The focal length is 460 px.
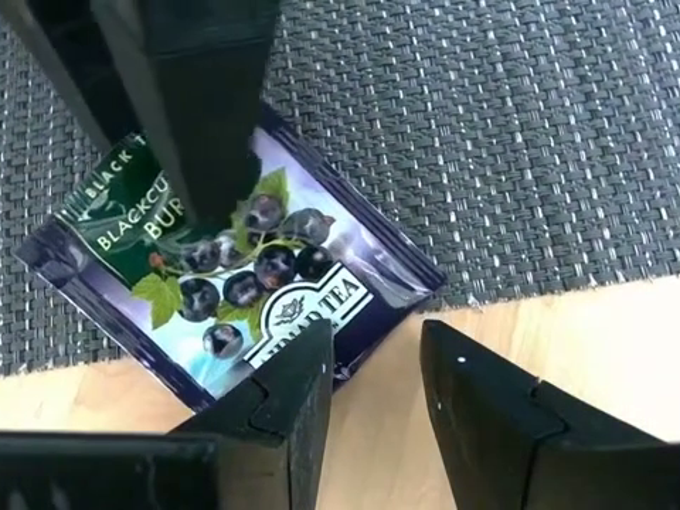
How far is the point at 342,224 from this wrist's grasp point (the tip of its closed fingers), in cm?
2.8

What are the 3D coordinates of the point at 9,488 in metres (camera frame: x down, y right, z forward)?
(0.019, -0.027, 0.035)

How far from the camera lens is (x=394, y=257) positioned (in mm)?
111

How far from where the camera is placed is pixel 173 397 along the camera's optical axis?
10.8 centimetres

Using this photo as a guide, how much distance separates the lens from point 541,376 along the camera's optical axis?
10.6 centimetres

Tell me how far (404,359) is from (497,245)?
0.036 metres

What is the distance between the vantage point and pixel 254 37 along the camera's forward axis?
0.080 m

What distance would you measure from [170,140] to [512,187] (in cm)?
8.1

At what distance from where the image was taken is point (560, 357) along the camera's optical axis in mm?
106

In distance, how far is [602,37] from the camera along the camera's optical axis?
0.124 metres

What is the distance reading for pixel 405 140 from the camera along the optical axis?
12.0 cm

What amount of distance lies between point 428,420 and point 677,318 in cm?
6.2

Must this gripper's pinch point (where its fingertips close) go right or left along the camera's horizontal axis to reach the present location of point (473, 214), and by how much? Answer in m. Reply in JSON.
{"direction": "right", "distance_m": 0.028}

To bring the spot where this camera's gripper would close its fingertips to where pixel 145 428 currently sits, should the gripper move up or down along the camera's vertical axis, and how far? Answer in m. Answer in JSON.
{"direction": "down", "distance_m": 0.021}

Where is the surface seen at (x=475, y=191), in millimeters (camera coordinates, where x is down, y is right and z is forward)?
(-16, 34, 116)

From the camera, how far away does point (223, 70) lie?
3.10 inches

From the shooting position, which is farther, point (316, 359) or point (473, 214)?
point (473, 214)

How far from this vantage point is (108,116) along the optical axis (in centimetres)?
9.8

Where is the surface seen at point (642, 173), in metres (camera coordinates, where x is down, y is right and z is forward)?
(-0.020, 0.074, 0.115)

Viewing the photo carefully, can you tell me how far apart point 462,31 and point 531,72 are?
0.022 metres

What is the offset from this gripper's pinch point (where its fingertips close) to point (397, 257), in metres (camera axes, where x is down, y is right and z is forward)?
(-0.020, 0.008, 0.001)

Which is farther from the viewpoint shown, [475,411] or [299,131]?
[299,131]

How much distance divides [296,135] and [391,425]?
75mm

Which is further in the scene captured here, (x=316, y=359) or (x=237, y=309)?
(x=237, y=309)

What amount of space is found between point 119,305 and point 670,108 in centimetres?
14.5
